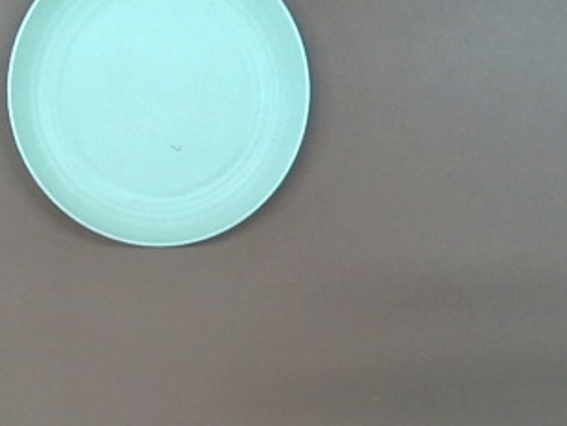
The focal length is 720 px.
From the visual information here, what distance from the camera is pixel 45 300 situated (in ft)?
1.89

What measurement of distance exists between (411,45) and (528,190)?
15.5cm

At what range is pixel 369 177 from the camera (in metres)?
0.61

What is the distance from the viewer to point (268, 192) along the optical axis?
0.58 metres

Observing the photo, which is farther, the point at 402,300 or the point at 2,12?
the point at 402,300

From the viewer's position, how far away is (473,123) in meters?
0.62

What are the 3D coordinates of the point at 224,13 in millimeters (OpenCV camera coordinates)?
(-47, -150, 567)

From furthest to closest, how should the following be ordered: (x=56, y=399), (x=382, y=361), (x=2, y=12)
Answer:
1. (x=382, y=361)
2. (x=56, y=399)
3. (x=2, y=12)

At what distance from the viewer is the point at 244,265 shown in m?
0.60

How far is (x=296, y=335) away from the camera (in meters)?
0.62

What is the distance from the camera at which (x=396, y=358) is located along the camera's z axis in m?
0.64

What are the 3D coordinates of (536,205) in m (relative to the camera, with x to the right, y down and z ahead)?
(0.205, -0.004, 0.635)

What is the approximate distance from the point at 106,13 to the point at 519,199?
36.4 centimetres

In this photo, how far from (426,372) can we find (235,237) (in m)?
0.21

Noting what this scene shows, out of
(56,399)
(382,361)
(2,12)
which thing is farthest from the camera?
(382,361)

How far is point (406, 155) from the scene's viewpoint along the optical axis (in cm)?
61.0

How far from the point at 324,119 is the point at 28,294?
11.02 inches

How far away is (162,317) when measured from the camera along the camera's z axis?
0.60 m

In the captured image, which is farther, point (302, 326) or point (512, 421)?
point (512, 421)

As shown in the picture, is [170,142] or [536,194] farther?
[536,194]

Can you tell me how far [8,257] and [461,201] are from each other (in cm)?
37.6

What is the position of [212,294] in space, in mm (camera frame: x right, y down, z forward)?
(-59, 69, 600)

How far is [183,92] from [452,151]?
0.730 ft
